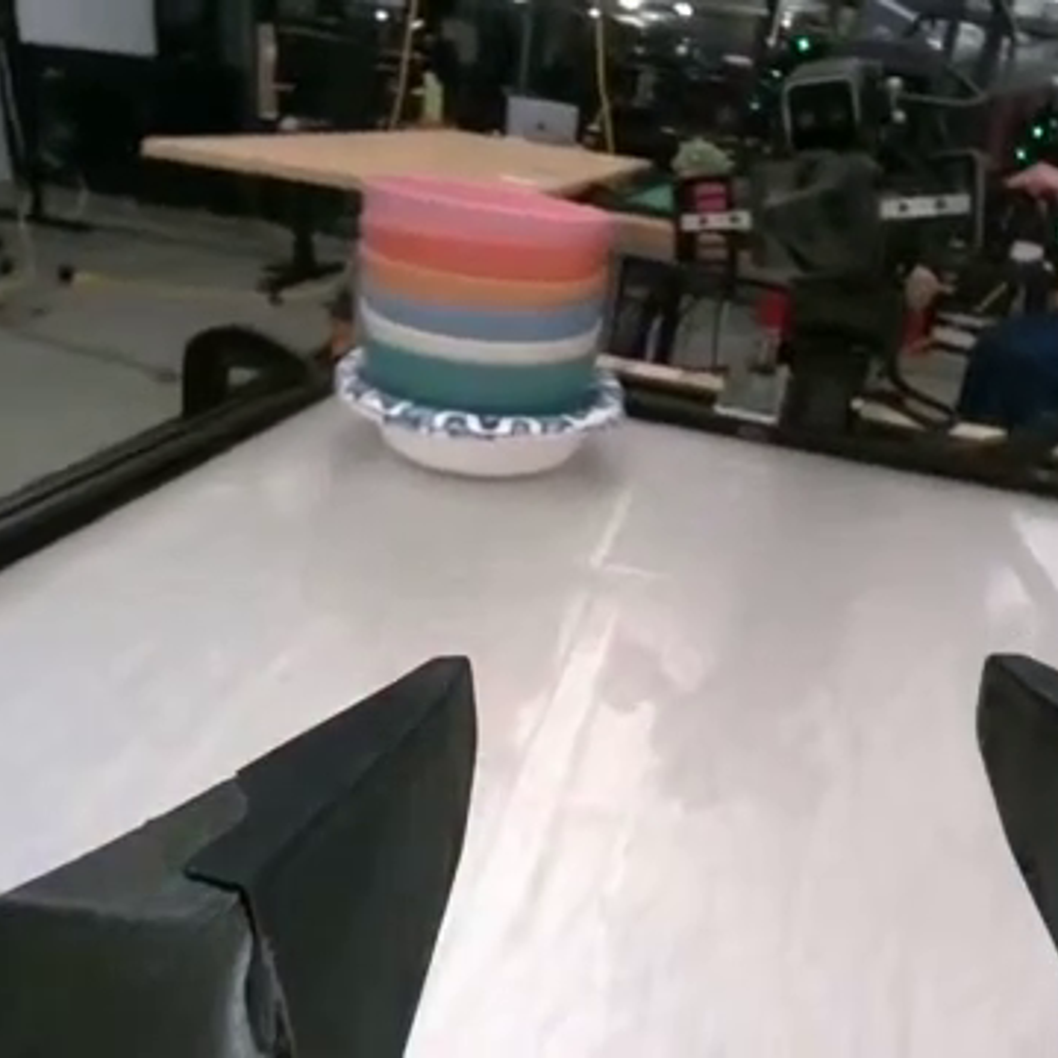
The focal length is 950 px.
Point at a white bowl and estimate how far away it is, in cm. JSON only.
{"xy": [459, 442], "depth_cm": 57.2}
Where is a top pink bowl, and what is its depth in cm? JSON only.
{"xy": [504, 216], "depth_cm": 52.8}
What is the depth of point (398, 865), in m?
0.082
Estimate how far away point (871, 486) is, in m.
0.712
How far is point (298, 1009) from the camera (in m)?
0.065
